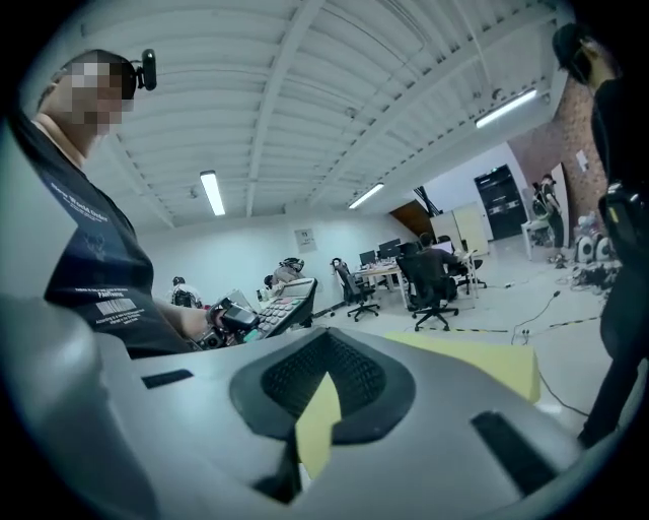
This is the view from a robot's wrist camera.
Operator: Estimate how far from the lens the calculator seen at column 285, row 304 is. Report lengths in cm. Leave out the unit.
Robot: 23.1
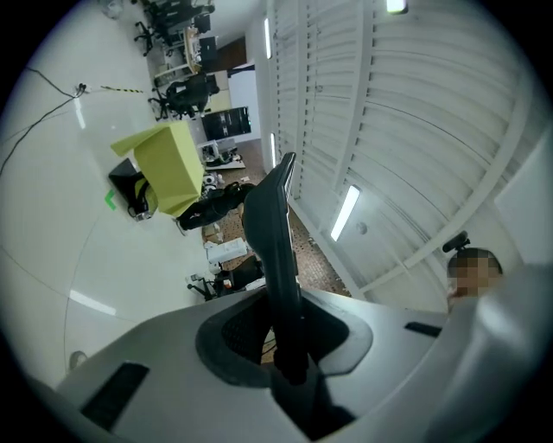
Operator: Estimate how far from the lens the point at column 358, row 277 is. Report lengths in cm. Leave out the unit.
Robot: 239.1
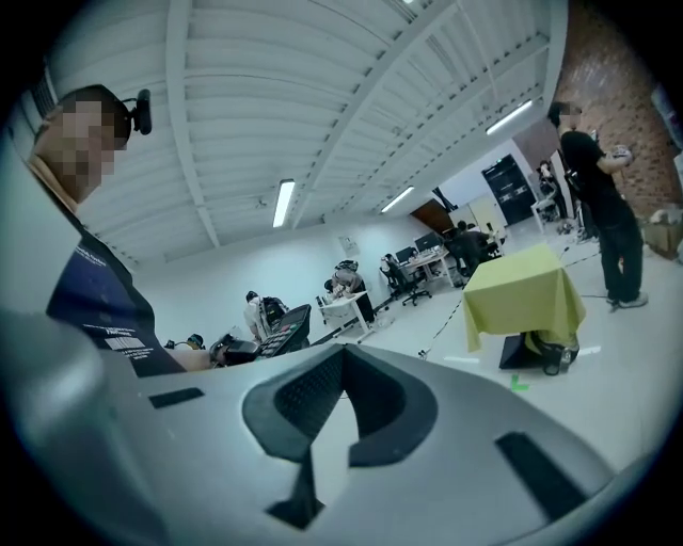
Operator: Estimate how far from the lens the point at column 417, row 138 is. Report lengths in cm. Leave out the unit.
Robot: 212.8
